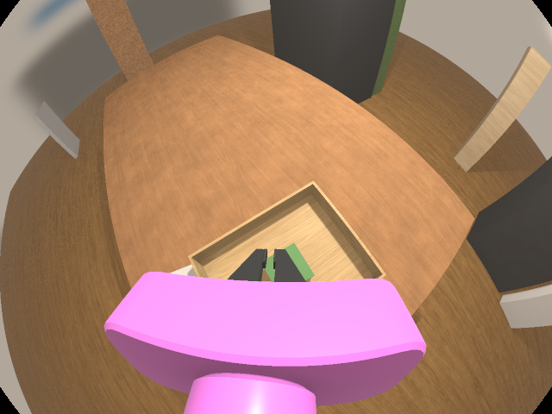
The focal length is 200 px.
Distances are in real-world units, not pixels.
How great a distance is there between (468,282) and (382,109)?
145.7 cm

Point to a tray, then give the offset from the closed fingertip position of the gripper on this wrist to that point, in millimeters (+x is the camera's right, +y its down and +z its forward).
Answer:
[289,226], offset (30, 7, 262)

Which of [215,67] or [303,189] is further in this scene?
[215,67]

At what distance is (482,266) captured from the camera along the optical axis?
0.83 meters

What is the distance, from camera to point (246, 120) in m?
0.54

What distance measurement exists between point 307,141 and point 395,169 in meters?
0.23

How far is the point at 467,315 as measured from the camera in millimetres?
733

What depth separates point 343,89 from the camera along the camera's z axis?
3.897 feet

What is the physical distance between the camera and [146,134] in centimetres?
56.9

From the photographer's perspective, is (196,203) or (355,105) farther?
(355,105)

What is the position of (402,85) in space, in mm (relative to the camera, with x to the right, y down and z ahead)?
(1310, -1256, 1581)

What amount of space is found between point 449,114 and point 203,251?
241.5 cm

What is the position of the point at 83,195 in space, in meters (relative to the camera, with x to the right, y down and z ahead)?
(-1.780, -0.108, 1.296)

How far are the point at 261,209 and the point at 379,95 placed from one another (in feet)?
5.77

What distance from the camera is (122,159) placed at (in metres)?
0.54

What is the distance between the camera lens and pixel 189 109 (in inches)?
23.43

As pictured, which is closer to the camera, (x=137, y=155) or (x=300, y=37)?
(x=137, y=155)

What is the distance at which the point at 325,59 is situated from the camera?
98.8 cm
